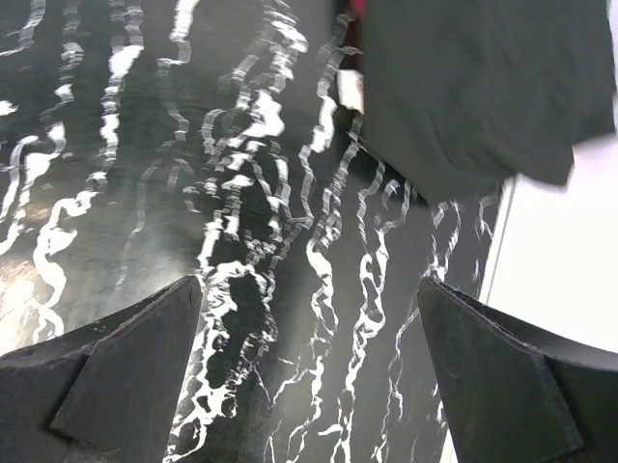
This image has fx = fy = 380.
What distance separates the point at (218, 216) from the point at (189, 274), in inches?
2.2 inches

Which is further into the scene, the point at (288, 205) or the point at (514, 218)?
the point at (514, 218)

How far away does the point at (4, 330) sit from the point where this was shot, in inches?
11.5 inches

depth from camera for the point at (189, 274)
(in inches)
12.8 inches

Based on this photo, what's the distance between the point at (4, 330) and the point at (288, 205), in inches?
9.7 inches

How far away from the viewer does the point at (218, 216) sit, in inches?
13.0 inches

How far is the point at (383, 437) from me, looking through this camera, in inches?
14.6 inches

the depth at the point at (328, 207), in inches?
14.0 inches

